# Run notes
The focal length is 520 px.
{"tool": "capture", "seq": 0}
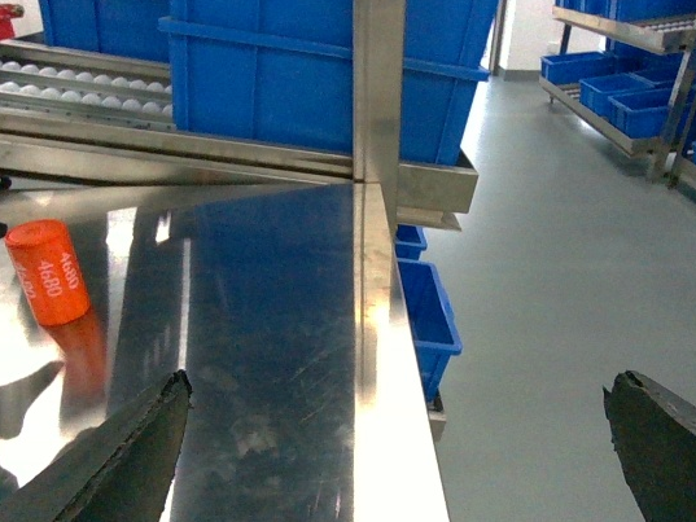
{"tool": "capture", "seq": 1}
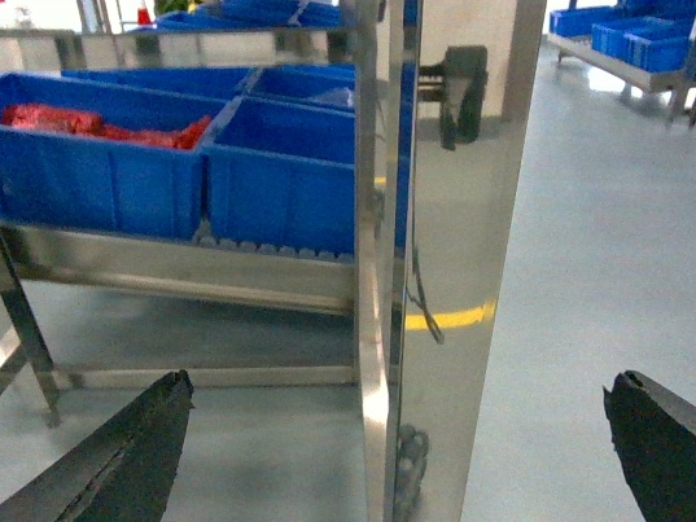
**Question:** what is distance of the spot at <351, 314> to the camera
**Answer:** 96.5 centimeters

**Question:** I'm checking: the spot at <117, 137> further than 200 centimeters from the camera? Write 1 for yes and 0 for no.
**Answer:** 0

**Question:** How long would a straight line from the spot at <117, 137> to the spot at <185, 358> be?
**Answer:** 46.9 centimeters

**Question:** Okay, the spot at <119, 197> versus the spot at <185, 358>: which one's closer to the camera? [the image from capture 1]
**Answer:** The spot at <119, 197>

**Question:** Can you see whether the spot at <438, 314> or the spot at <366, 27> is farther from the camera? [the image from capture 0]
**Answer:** The spot at <438, 314>

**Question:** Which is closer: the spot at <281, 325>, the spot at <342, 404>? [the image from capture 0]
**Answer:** The spot at <342, 404>

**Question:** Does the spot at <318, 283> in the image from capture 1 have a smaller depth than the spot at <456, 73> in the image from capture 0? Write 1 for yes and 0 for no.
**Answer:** 0

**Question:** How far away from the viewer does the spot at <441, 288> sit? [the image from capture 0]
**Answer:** 126.2 centimeters

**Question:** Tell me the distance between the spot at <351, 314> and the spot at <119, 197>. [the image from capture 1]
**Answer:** 45.3 centimeters

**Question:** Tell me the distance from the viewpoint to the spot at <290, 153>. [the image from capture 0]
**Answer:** 77.9 centimeters

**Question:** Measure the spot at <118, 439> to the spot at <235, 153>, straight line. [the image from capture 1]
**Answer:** 80.1 centimeters

